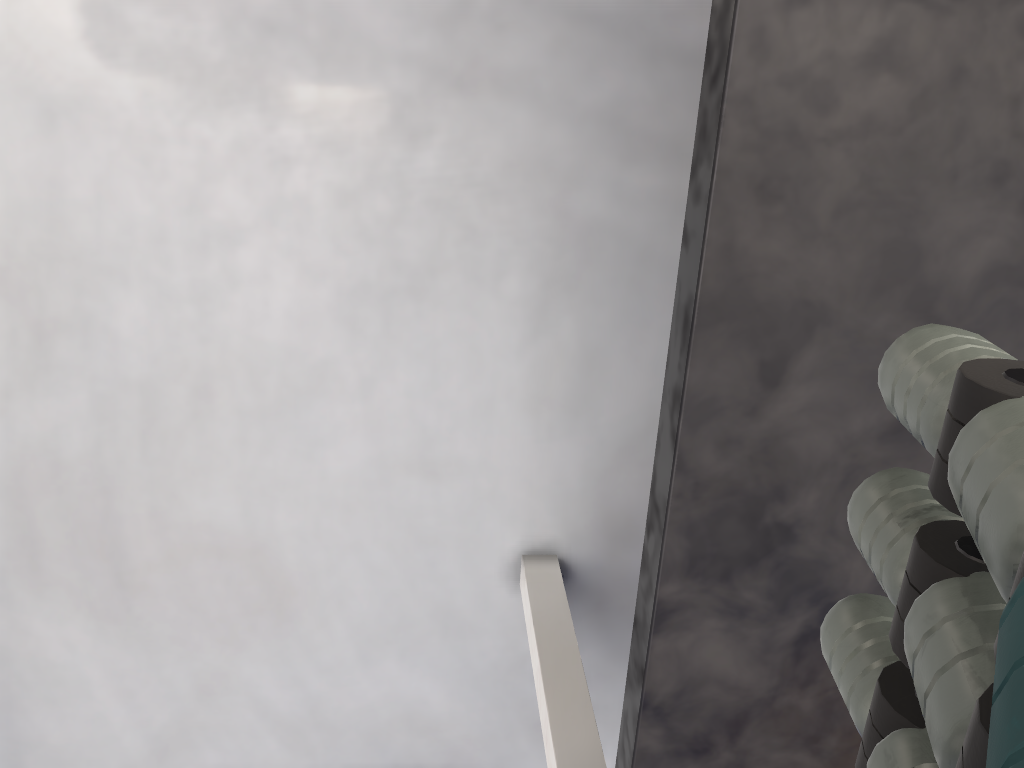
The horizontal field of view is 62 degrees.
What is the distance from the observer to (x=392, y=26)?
1118 millimetres

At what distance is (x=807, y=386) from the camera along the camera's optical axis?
467mm

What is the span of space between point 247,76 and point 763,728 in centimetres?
99.4

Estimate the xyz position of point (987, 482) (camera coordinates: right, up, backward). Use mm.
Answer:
(76, -16, -136)

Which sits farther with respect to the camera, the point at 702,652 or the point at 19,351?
the point at 19,351

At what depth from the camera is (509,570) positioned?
4.715 ft

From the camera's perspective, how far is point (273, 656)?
1.46 metres

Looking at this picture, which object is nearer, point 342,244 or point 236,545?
point 342,244

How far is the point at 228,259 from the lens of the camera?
1211 mm

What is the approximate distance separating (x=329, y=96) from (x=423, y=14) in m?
0.16

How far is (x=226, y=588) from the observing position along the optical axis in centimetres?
140.6

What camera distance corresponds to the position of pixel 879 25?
1.318 feet

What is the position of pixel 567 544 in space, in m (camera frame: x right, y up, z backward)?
(0.093, -0.269, -1.428)

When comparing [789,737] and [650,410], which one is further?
[650,410]

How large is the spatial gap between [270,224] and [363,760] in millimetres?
986

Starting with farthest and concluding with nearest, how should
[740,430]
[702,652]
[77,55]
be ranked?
1. [77,55]
2. [702,652]
3. [740,430]

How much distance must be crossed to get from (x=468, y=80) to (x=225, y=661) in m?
1.03

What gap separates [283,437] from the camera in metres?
1.32

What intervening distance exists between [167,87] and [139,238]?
21.0 centimetres

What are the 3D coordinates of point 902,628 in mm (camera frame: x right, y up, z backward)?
(81, -51, -177)

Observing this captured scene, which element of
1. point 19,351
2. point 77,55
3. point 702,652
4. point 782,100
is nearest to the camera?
point 782,100

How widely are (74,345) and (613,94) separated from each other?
85.1 centimetres

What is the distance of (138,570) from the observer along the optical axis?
4.530ft
